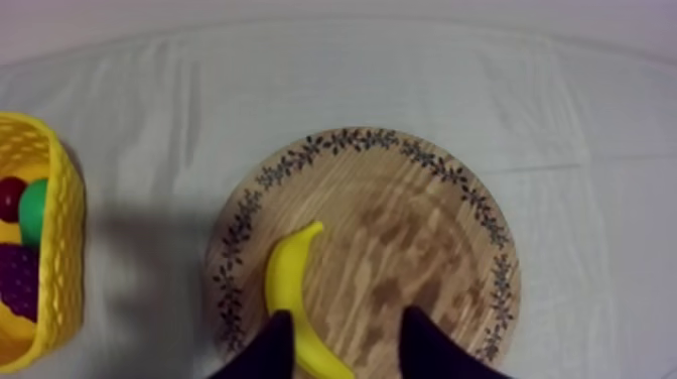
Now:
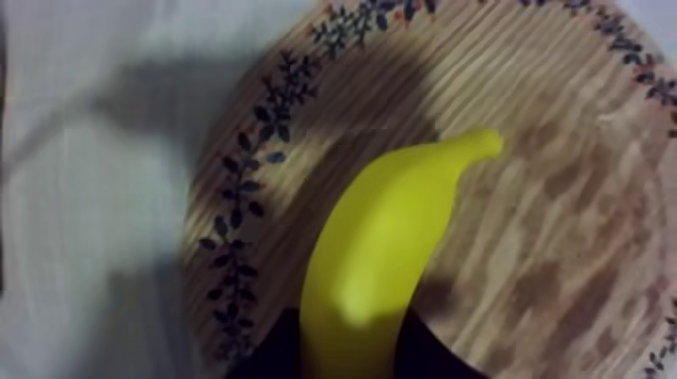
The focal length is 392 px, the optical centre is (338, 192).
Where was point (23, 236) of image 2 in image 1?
[102, 280]
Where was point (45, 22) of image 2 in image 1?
[119, 156]
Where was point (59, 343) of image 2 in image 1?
[121, 347]
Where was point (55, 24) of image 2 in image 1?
[126, 158]
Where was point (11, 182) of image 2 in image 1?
[95, 248]
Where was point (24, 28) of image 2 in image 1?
[103, 157]
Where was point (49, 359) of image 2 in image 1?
[111, 360]
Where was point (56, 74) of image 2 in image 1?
[129, 187]
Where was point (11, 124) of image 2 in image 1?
[96, 213]
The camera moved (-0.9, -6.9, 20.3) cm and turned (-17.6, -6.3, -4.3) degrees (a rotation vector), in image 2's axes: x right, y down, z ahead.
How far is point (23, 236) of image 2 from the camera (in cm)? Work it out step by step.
In image 1: (102, 280)
Lens distortion: too large to triangulate
Depth ≈ 19.4 cm
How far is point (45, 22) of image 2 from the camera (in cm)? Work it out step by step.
In image 1: (119, 156)
Lens distortion: too large to triangulate
Depth ≈ 18.1 cm
